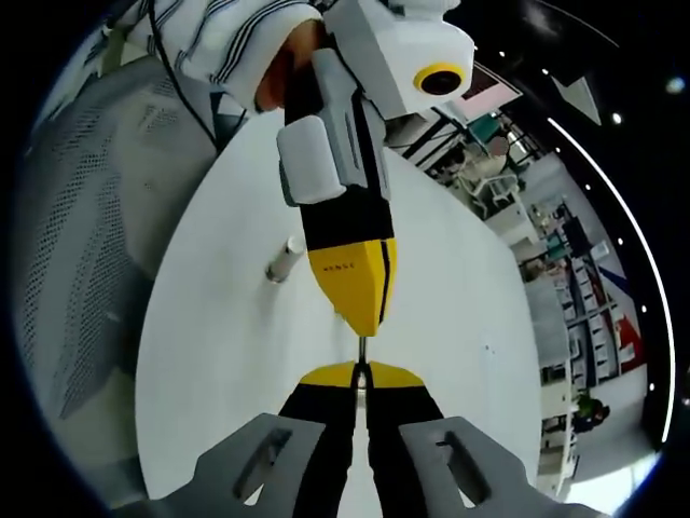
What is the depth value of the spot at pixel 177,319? Roughly 15.3 cm from the viewpoint.
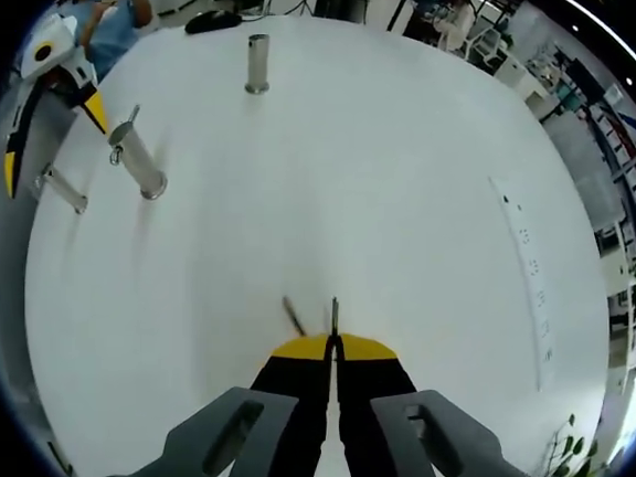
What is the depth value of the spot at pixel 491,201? Roughly 21.5 cm from the viewpoint.
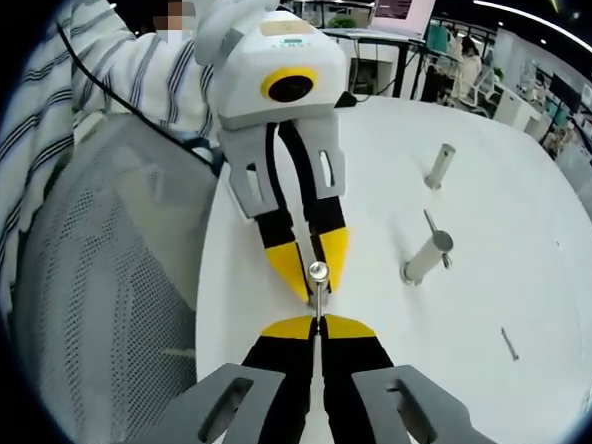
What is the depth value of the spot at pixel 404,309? Roughly 16.0 cm from the viewpoint.
